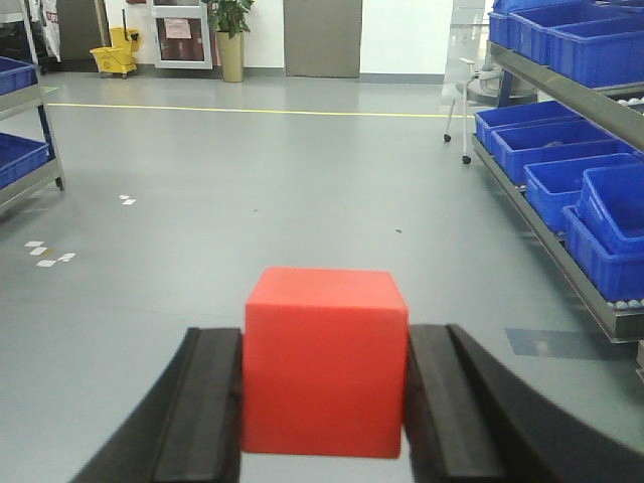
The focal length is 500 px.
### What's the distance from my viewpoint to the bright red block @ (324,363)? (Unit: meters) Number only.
0.104

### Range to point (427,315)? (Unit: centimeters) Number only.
173.2

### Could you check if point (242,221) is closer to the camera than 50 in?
No

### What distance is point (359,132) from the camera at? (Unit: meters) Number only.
3.779

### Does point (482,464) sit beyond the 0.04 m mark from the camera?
Yes

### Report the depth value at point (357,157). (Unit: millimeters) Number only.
3257

